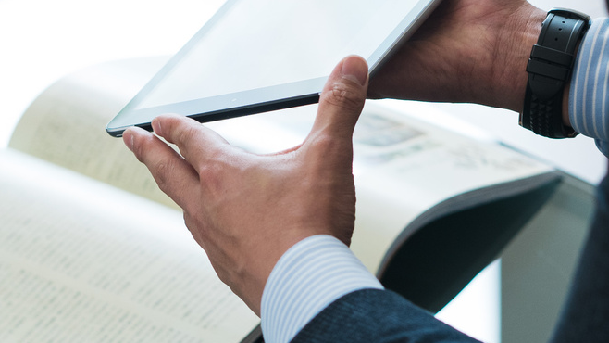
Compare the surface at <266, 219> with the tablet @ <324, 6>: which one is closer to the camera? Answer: Pretty sure it's the surface at <266, 219>.
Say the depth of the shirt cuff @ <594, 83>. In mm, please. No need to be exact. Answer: Somewhere near 778 mm.
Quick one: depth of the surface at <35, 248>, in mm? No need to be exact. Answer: Depth: 729 mm.
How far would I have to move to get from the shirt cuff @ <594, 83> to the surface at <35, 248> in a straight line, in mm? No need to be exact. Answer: My estimate is 309 mm.
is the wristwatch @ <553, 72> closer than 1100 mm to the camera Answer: yes
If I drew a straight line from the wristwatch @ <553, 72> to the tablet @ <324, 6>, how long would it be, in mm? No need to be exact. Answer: About 131 mm, straight-line.
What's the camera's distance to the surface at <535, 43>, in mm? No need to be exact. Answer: Somewhere near 799 mm.
